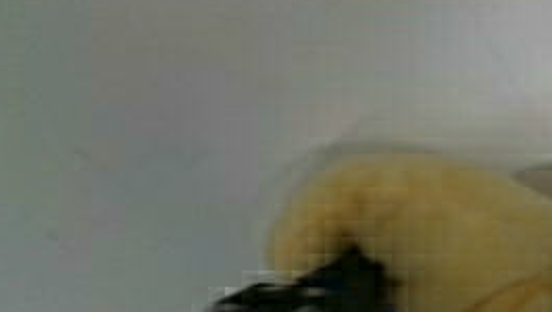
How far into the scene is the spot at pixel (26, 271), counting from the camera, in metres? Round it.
0.17 m.
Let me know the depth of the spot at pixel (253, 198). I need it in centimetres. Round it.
16 cm.
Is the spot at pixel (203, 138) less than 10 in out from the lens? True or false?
True.
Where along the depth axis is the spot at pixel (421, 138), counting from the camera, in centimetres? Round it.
16 cm.
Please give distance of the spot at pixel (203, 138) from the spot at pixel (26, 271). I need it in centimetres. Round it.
5 cm.
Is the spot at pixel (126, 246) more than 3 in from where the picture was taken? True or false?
True.
